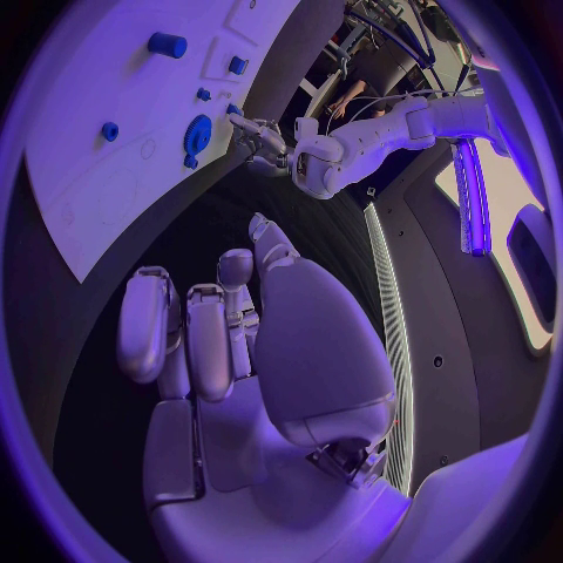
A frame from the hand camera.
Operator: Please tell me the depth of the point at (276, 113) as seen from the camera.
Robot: That's 47.9 cm.
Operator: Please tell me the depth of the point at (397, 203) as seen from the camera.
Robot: That's 191.2 cm.
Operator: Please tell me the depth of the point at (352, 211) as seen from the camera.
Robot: That's 206.5 cm.
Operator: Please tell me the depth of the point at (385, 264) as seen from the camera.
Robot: That's 165.3 cm.
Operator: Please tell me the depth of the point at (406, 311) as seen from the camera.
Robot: That's 119.0 cm.
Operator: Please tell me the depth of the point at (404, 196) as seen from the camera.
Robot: That's 183.0 cm.
